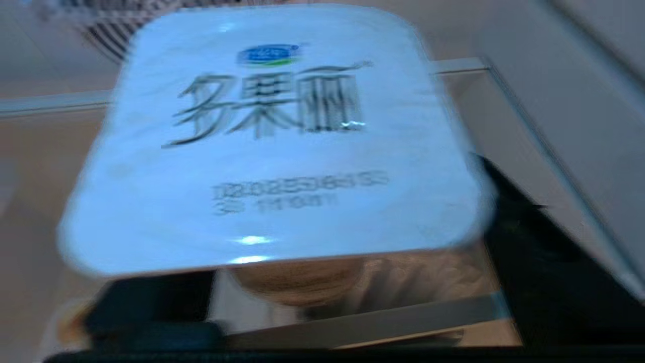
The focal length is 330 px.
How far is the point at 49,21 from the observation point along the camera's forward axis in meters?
0.440

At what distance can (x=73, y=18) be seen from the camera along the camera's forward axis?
1.444 ft
